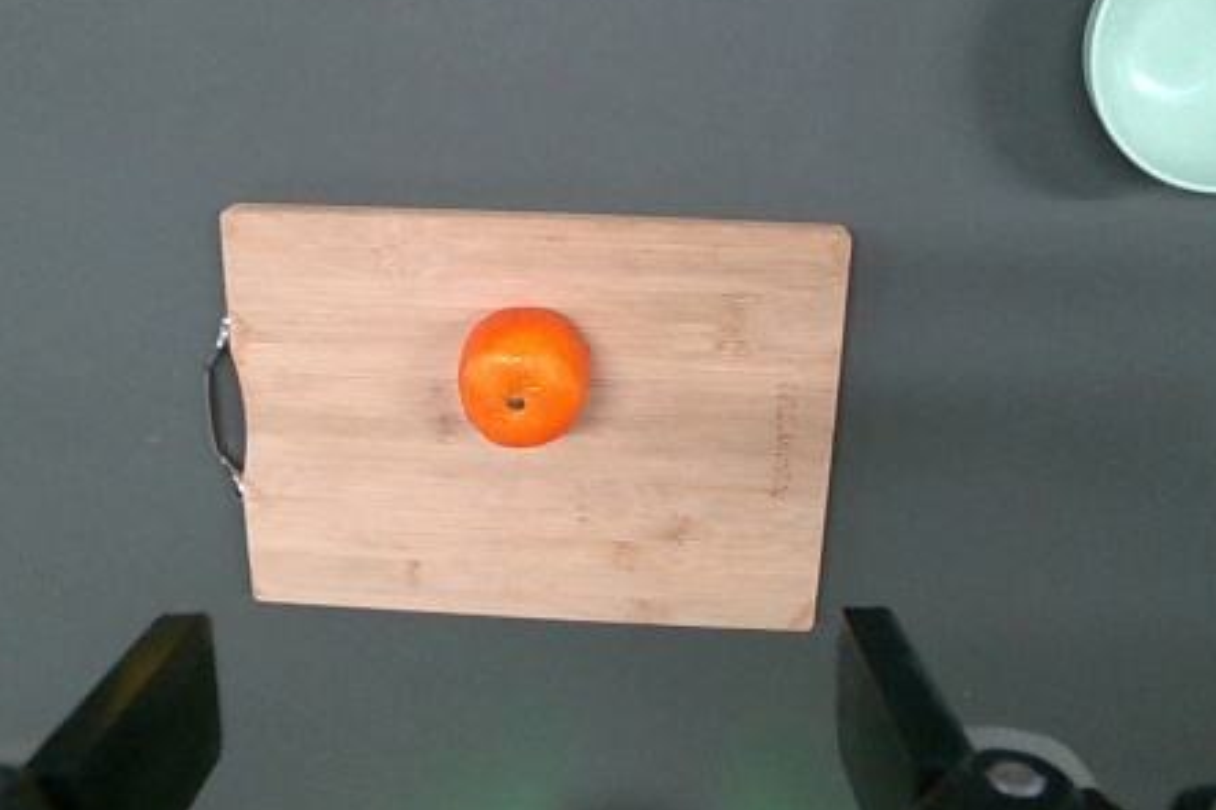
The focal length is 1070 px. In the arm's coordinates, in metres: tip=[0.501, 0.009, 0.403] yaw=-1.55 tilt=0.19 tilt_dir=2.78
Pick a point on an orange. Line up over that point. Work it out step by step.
Orange: pixel (525, 361)
Where the gripper would land: (630, 195)
Gap right in the image ~ -0.050 m
Gap up in the image ~ -0.070 m
Image right, in the arm's axes = (cos(yaw), sin(yaw)) = (cos(-1.55), sin(-1.55)) = (0.021, -1.000)
Image up, in the arm's axes = (-sin(yaw), cos(yaw)) = (1.000, 0.021)
Move = gap right * image right + gap up * image up = -0.050 * (0.021, -1.000) + (-0.070) * (1.000, 0.021) = (-0.071, 0.049) m
Target = tip + move = (0.501, 0.009) + (-0.071, 0.049) = (0.430, 0.058) m
Length of the move = sqrt((-0.071)**2 + 0.049**2) = 0.086 m
Lined up already (within 0.02 m)? 0.086 >= 0.02, so no
